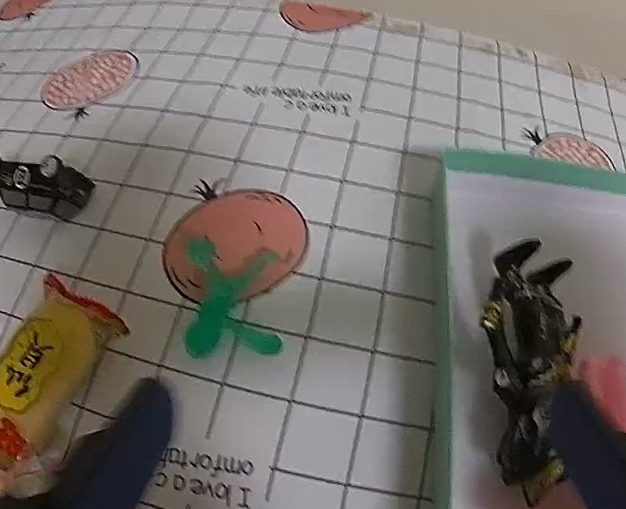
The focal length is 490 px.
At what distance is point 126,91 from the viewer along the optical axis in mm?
292

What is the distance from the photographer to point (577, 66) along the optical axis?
12.40 inches

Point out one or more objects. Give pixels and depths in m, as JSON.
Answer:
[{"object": "worktop", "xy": [329, 117], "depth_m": 0.278}, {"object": "small black toy car", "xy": [36, 185], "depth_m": 0.217}, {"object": "green-rimmed tray", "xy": [449, 336], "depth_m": 0.177}, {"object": "yellow snack packet", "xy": [38, 380], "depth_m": 0.169}]

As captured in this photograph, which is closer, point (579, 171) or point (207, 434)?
point (207, 434)

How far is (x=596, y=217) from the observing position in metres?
0.237

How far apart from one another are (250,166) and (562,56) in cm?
30.1

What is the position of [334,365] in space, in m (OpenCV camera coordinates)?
(0.009, 0.047, 0.202)

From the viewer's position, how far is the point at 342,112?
280mm

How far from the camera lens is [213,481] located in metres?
0.177

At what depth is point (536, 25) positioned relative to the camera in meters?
0.350

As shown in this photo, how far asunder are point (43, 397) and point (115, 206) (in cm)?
11.2

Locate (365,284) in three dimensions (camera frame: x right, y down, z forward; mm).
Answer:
(24, 14, 222)

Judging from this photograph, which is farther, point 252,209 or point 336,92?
point 336,92

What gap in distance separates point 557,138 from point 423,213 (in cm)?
11.5

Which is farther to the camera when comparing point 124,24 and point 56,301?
point 124,24

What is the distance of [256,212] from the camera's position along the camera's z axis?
0.243 meters

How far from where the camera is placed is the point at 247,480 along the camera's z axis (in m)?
0.177

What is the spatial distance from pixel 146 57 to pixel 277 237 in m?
0.181
